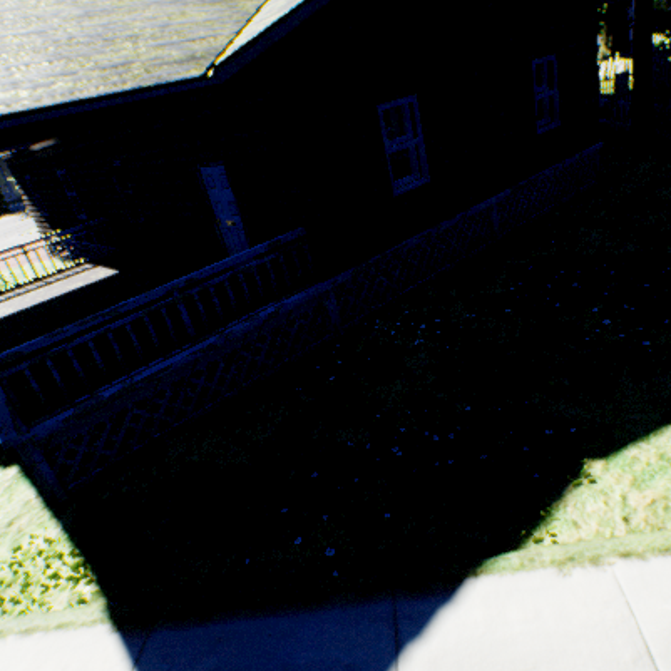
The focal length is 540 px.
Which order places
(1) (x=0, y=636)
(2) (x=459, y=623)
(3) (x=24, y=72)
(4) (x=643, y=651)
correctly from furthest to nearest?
(3) (x=24, y=72)
(1) (x=0, y=636)
(2) (x=459, y=623)
(4) (x=643, y=651)

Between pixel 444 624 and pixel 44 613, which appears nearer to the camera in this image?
pixel 444 624

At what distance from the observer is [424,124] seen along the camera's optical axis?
1014 cm

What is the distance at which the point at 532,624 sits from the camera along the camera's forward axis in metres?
3.94

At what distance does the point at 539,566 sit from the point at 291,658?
7.04 ft

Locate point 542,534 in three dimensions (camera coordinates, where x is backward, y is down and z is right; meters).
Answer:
(-4.76, 1.82, 1.90)

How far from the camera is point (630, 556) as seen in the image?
13.9 ft

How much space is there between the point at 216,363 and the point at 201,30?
544 cm

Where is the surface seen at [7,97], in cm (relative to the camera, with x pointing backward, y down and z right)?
(-594, -253, -348)

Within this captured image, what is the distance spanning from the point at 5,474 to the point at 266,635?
5716 mm

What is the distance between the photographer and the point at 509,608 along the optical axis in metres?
4.11

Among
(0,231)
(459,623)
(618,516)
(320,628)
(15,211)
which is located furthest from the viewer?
(15,211)

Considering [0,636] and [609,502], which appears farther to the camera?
[0,636]

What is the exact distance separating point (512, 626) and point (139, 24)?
9.58 m

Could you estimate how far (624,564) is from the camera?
13.7ft

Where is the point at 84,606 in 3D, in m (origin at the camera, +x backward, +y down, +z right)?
(-5.40, 2.69, -2.47)

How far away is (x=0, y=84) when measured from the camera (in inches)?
247

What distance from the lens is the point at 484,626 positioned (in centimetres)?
403

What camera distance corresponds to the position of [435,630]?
4114 mm

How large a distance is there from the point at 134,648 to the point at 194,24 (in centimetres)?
873

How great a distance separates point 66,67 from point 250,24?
310 centimetres

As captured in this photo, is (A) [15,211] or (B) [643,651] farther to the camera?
(A) [15,211]

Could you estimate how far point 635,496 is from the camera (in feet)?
16.0
